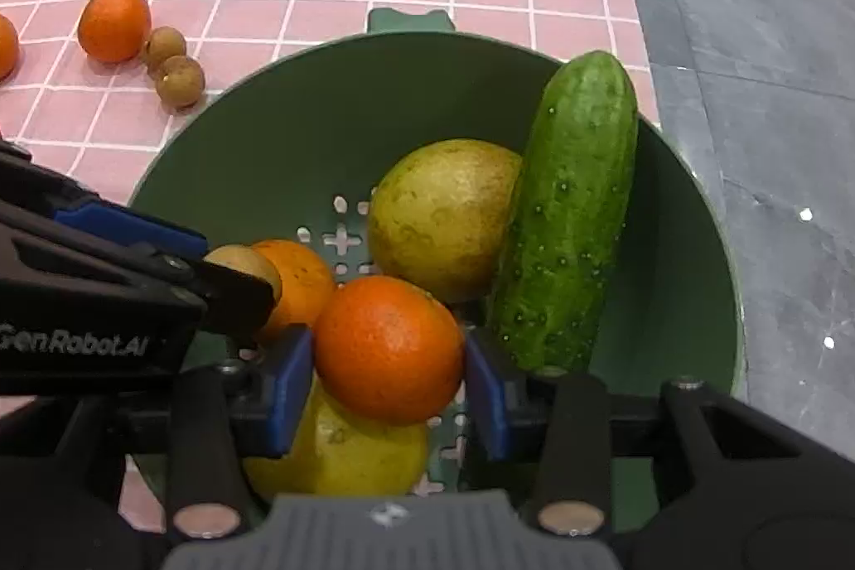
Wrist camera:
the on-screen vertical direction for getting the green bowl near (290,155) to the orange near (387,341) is down
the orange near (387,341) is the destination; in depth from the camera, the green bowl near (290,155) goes closer
